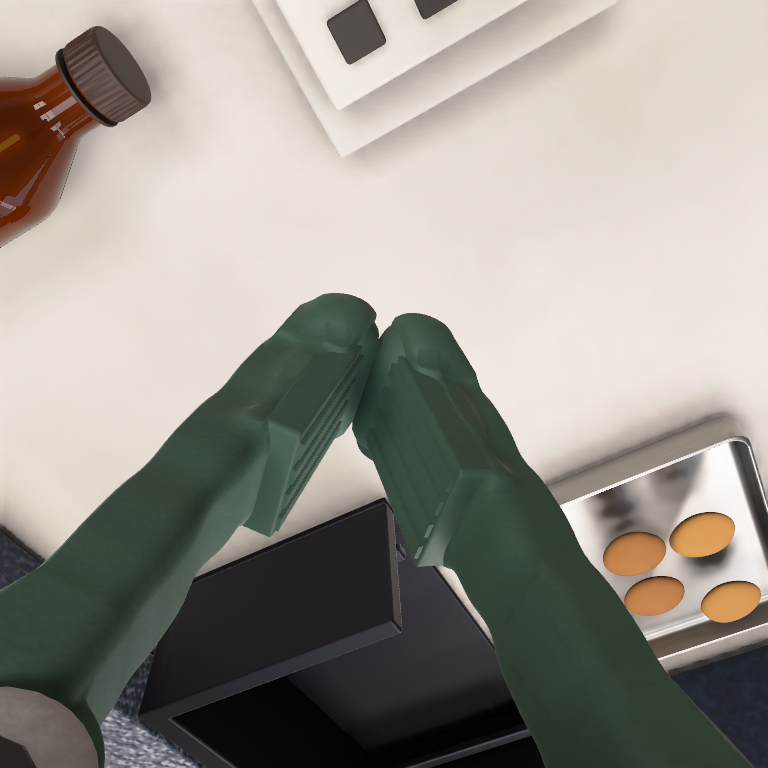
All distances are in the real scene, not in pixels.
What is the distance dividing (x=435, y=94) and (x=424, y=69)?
0.40 inches

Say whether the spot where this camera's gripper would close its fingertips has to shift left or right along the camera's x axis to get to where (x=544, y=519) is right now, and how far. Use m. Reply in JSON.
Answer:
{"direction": "right", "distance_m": 0.027}

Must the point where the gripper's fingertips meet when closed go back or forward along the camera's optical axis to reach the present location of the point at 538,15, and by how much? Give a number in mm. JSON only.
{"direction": "forward", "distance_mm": 118}

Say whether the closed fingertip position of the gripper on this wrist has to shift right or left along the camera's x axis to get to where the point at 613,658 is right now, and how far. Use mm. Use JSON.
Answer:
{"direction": "right", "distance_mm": 31}

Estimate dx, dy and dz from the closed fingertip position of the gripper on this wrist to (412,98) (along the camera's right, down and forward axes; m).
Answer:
(0.015, -0.108, 0.132)

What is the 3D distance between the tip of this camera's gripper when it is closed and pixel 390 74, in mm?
154

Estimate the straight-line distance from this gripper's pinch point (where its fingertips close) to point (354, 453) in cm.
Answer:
26.1

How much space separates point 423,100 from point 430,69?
1.1 cm

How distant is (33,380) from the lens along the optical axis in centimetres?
35.6

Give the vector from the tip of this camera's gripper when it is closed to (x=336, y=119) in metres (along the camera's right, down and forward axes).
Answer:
(-0.015, -0.101, 0.135)

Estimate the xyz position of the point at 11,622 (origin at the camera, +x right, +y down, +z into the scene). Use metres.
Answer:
(-0.034, 0.022, 0.062)

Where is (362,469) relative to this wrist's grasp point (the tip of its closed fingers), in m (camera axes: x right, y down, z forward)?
(-0.009, 0.054, 0.264)

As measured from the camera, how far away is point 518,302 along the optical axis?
343 millimetres

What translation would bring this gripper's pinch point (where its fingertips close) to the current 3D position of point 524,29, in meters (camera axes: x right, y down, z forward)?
(0.057, -0.129, 0.120)

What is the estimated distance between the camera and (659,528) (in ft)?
1.417

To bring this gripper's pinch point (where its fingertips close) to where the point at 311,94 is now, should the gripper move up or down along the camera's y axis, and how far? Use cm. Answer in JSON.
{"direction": "up", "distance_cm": 10.9}

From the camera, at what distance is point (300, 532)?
0.424m

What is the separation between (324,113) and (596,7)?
0.109m

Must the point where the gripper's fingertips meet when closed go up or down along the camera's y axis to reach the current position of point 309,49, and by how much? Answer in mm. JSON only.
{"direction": "up", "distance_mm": 114}

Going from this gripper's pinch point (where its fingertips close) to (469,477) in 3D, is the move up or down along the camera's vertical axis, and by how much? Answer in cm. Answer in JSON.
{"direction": "down", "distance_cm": 1.8}
